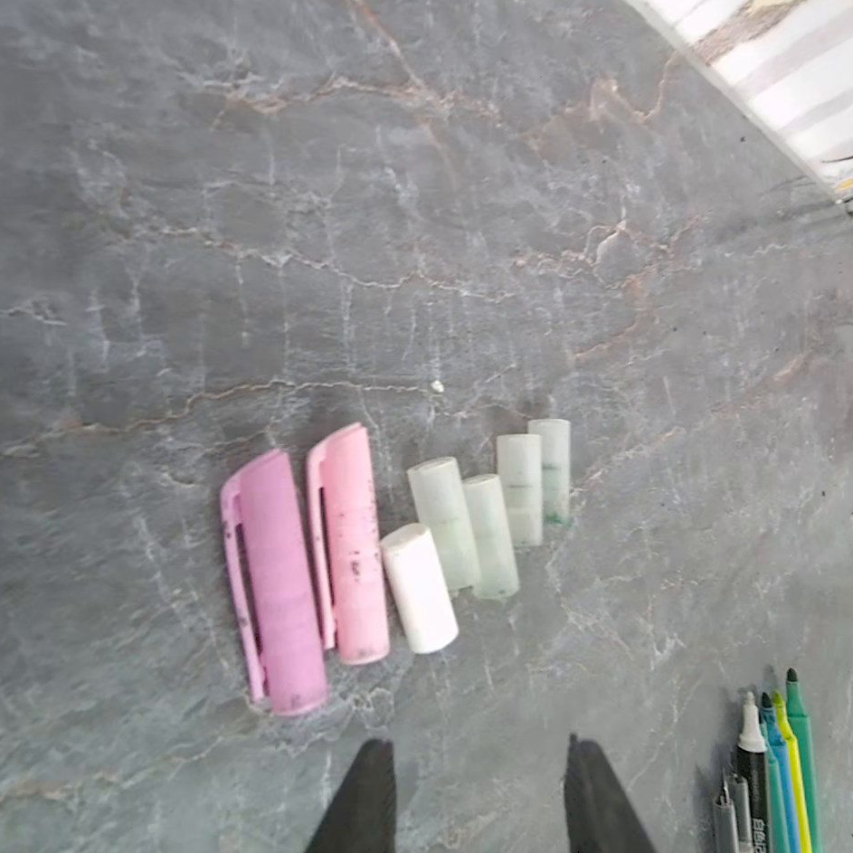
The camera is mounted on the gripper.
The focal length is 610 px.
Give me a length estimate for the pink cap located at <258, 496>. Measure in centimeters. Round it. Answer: Somewhere around 6 centimeters.
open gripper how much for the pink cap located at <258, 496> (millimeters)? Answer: Approximately 18 millimeters.
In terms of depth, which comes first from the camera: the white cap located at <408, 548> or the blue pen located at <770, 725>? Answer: The white cap is closest.
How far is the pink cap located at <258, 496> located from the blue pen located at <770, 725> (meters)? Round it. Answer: My estimate is 0.33 meters.
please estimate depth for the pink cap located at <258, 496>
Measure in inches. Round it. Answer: It's 6 inches away.
